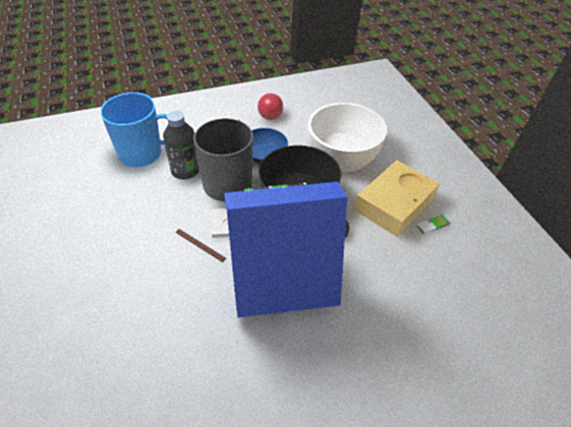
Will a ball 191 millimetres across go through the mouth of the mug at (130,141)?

No.

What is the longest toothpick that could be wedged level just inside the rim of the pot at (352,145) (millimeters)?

About 138 millimetres.

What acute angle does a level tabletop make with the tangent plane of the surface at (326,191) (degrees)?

About 19°.

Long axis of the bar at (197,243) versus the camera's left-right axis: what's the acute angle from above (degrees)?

About 34°.

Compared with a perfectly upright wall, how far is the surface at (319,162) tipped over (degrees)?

About 15°.

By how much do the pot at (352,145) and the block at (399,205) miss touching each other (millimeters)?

About 36 millimetres.

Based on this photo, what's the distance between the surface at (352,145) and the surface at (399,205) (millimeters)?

About 201 millimetres.

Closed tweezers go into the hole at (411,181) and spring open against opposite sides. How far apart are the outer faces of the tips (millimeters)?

About 44 millimetres.

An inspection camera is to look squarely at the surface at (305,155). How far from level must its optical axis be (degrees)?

About 13°.

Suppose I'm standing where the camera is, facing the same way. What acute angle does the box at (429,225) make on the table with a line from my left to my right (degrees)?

About 26°.

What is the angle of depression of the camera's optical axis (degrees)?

About 49°.

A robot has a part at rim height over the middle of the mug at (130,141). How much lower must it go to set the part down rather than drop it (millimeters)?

About 105 millimetres.

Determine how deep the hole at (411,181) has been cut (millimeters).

About 7 millimetres.

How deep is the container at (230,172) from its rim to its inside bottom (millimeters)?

About 111 millimetres.

